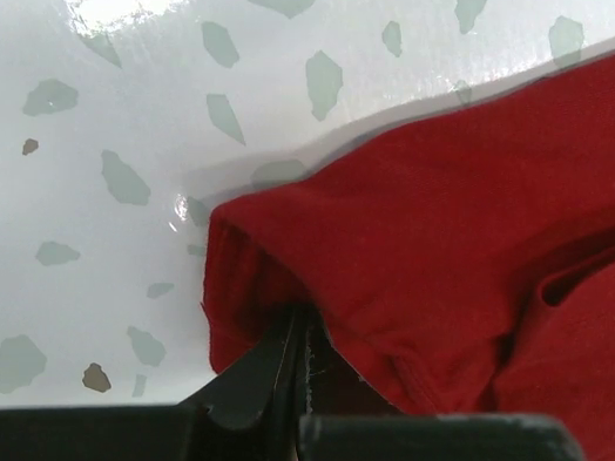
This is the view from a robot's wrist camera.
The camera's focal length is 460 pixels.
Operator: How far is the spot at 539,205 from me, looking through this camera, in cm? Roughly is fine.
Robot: 14 cm
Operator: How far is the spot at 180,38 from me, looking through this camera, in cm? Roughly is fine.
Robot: 11 cm
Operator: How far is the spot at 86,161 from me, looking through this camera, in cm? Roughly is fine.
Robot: 12 cm
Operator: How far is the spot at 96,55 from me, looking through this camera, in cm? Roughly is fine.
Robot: 11 cm
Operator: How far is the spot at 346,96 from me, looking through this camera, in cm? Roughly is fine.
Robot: 12 cm
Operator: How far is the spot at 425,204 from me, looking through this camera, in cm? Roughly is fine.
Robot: 13 cm
